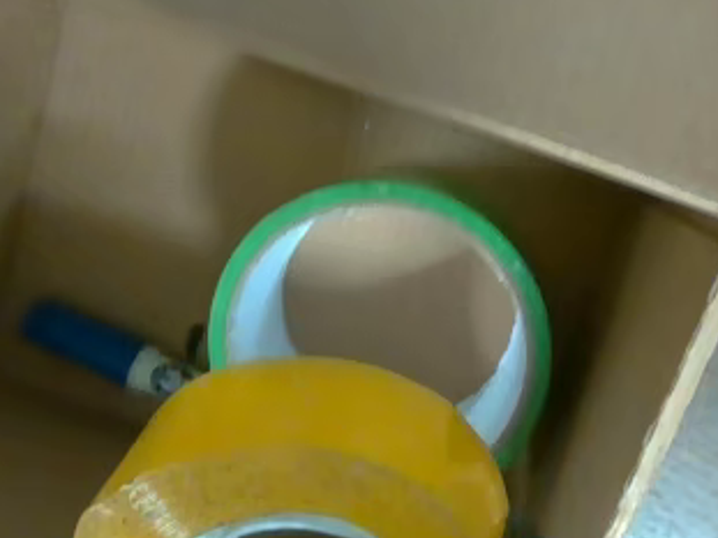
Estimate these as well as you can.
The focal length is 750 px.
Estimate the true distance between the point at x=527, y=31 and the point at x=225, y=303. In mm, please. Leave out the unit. 108
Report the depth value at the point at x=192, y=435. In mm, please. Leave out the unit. 90
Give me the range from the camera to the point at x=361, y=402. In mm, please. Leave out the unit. 91
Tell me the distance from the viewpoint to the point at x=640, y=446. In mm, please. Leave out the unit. 142
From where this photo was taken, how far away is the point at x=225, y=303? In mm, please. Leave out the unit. 200
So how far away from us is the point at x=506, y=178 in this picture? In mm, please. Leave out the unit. 230
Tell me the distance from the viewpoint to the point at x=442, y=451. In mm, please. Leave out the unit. 91
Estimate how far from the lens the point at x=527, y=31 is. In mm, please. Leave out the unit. 130
